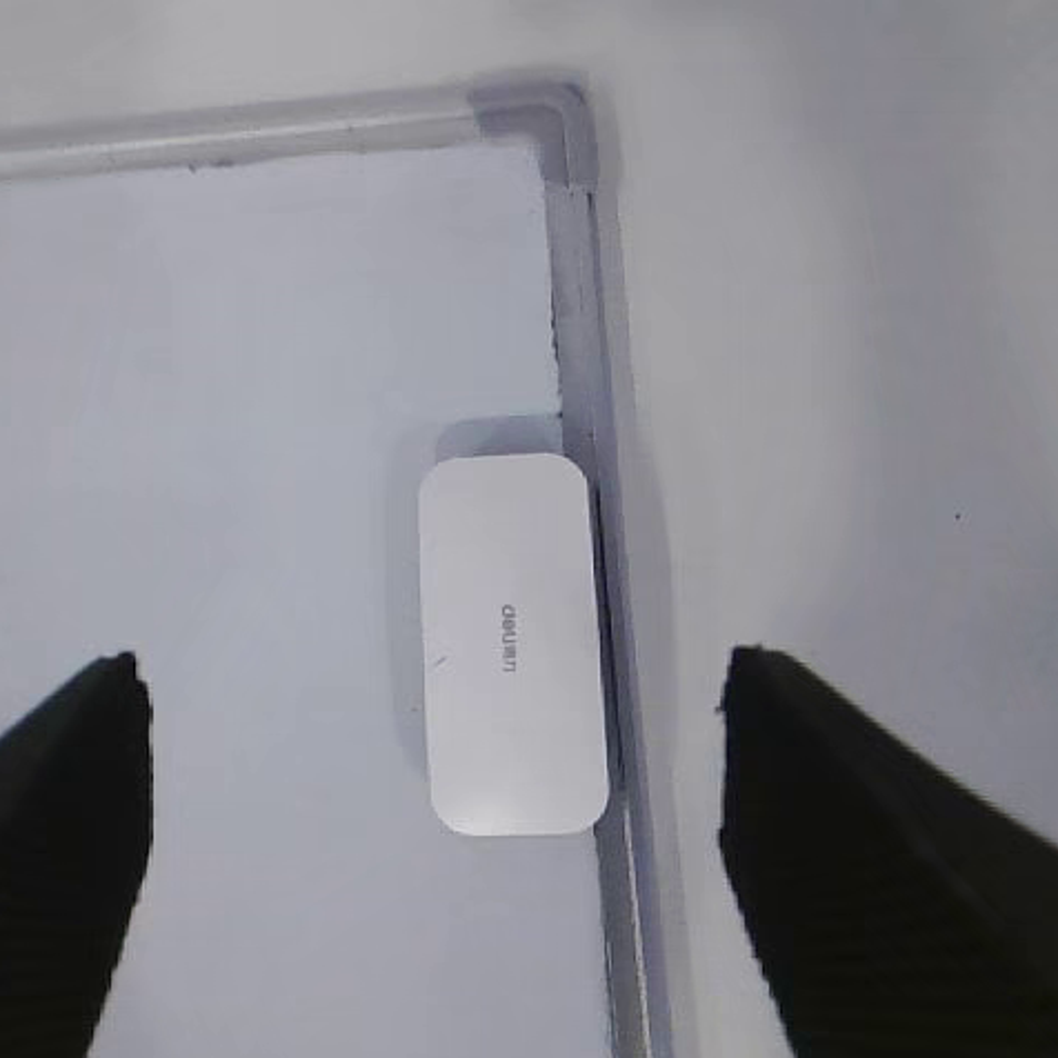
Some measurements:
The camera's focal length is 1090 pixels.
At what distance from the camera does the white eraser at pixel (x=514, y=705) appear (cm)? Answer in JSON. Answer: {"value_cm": 38.5}
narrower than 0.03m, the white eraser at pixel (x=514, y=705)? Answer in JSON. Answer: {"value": false}
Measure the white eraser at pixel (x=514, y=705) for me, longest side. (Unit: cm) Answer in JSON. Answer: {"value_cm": 13.5}
